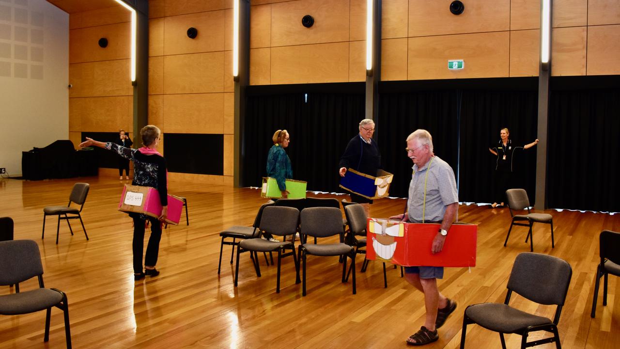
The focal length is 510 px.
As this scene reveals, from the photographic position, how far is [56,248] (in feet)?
21.4

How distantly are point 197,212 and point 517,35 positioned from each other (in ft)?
24.1

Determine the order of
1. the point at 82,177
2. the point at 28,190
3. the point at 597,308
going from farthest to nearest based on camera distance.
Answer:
the point at 82,177
the point at 28,190
the point at 597,308

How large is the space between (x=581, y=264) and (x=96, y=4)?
49.7ft

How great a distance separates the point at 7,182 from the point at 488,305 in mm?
14464

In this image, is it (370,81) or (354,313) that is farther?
(370,81)

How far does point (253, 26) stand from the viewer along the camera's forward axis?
13477 mm

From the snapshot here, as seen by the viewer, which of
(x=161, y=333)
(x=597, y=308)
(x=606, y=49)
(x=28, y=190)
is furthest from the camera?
(x=28, y=190)

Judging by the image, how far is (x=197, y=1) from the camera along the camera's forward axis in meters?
14.2

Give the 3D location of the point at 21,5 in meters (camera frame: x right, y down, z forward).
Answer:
(-8.69, -5.08, 15.48)

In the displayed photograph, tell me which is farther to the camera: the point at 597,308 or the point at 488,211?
the point at 488,211

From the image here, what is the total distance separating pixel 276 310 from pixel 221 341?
0.76 metres

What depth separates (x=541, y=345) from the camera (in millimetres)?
3707

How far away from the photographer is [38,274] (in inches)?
141

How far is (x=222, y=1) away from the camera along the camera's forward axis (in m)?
13.8

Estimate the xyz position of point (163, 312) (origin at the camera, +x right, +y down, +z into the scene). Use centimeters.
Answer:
(-121, 114, 425)

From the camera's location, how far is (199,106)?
14.3 m

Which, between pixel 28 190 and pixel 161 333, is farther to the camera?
pixel 28 190

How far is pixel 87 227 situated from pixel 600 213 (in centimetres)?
938

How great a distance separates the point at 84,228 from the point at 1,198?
5137 millimetres

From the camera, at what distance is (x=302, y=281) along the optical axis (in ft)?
15.8

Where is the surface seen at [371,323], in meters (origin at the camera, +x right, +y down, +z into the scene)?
(0.49, 1.18, 4.10)

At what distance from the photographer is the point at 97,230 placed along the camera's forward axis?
303 inches
